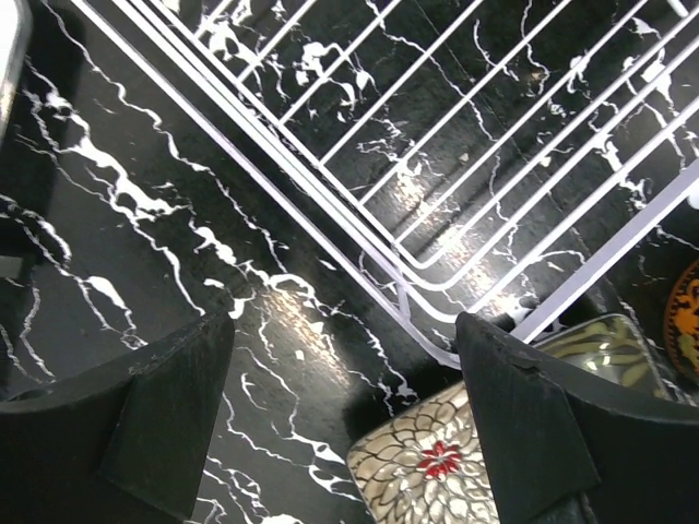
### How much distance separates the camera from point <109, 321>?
The depth is 0.256m.

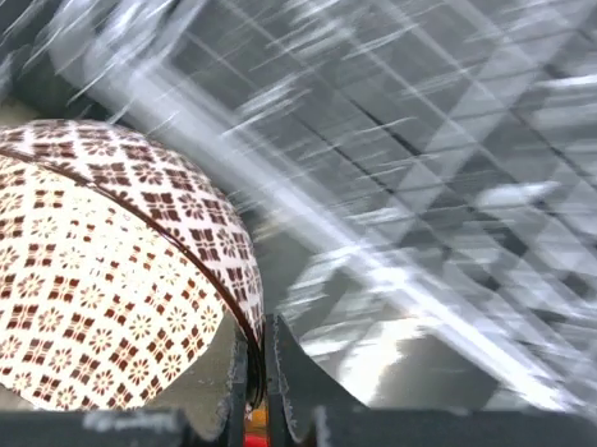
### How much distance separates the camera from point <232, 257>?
The depth is 0.121m.

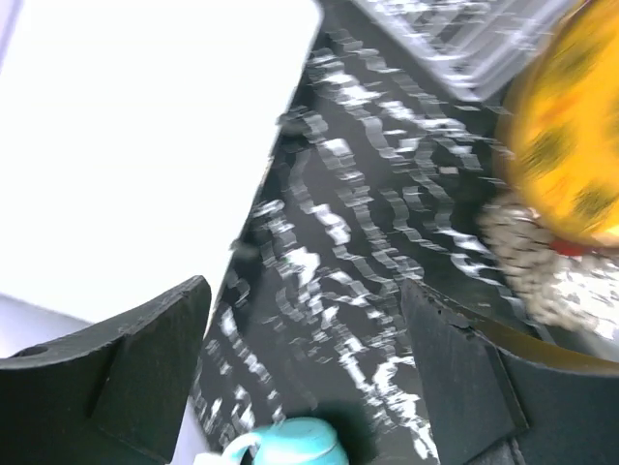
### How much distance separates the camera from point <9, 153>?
The depth is 0.395m.

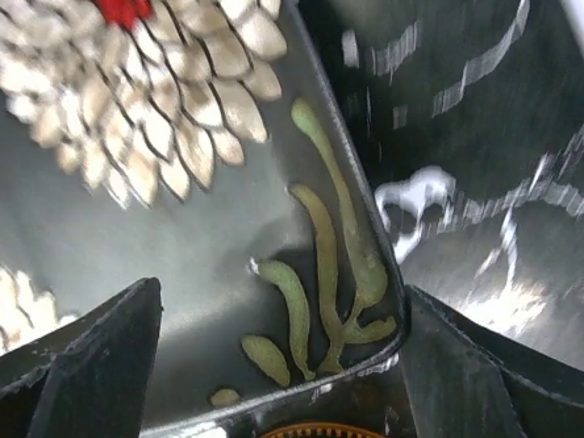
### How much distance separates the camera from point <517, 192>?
The depth is 0.179m.

